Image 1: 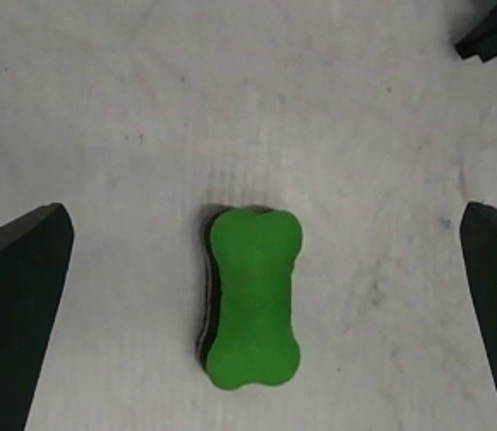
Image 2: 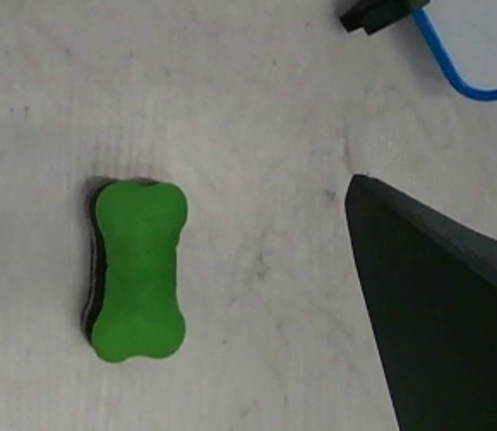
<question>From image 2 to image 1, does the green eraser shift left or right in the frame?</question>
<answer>right</answer>
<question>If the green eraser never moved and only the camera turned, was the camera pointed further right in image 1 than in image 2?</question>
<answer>no</answer>
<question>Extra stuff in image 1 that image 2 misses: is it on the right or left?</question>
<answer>left</answer>
